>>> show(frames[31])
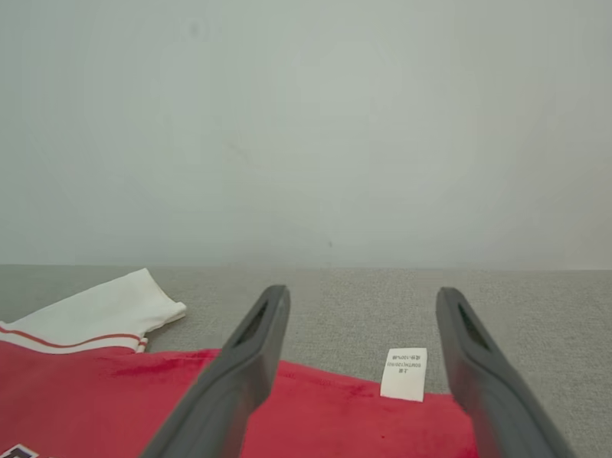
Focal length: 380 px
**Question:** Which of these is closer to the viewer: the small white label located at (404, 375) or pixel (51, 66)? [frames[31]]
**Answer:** Of the small white label located at (404, 375) and pixel (51, 66), nearest the camera position is the small white label located at (404, 375).

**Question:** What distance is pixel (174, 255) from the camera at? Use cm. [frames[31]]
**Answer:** The scene depth at pixel (174, 255) is 77.2 cm.

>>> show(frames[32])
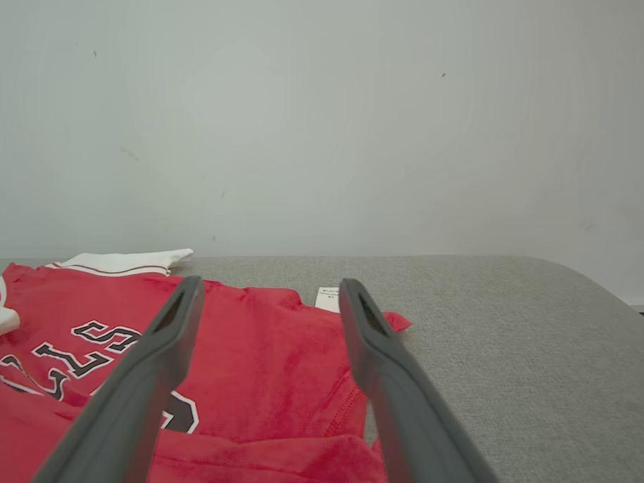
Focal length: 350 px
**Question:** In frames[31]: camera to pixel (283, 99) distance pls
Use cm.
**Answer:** From the look of it, pixel (283, 99) is 56.7 cm from the camera.

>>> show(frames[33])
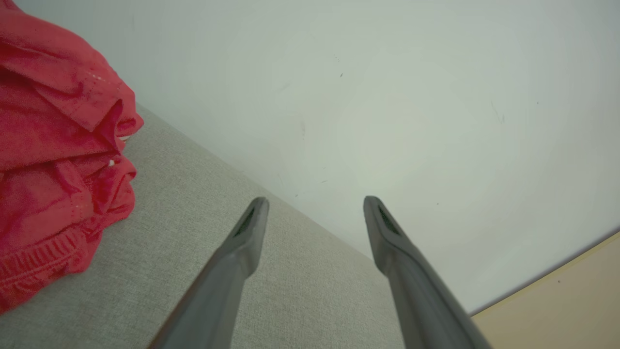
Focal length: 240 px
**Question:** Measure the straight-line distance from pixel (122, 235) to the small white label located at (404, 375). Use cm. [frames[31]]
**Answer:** The straight-line distance between pixel (122, 235) and the small white label located at (404, 375) is 68.3 cm.

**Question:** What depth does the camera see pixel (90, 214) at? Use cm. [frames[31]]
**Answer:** The camera's distance to pixel (90, 214) comes out to 77.1 cm.

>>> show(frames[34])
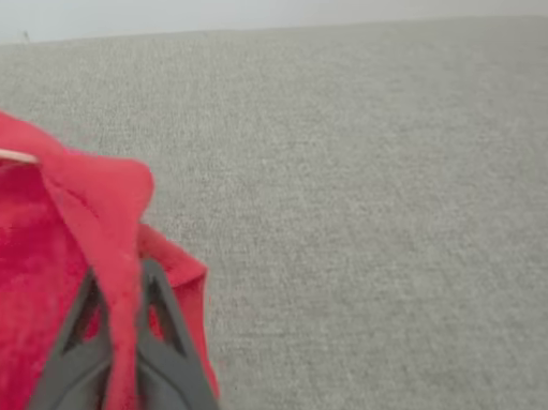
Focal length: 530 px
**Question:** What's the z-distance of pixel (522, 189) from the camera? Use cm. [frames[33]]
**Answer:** The camera's distance to pixel (522, 189) comes out to 82.4 cm.

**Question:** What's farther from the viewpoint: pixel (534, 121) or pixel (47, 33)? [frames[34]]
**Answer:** When pixel (534, 121) and pixel (47, 33) are compared by camera distance, the farther is pixel (47, 33).

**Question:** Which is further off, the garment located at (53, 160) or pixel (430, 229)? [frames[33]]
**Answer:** Given the garment located at (53, 160) and pixel (430, 229), the farther one from the lens is pixel (430, 229).

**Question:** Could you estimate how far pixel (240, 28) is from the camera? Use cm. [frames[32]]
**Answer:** In camera coordinates, pixel (240, 28) has a depth of 50.5 cm.

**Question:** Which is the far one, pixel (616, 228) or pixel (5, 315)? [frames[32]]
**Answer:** Given pixel (616, 228) and pixel (5, 315), the farther one from the lens is pixel (616, 228).

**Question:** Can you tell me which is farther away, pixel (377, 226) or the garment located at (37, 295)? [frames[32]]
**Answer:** Comparing the garment located at (37, 295) and pixel (377, 226), the more distant object is pixel (377, 226).

